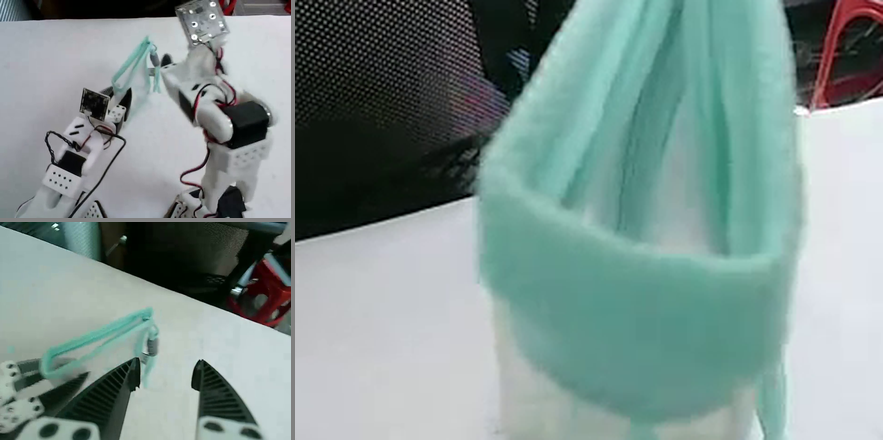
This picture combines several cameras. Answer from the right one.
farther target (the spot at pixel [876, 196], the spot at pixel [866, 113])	the spot at pixel [866, 113]
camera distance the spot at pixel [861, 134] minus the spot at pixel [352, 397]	127 millimetres
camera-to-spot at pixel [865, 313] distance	350 millimetres
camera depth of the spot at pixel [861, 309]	351 millimetres
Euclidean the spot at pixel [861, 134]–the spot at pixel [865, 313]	150 millimetres
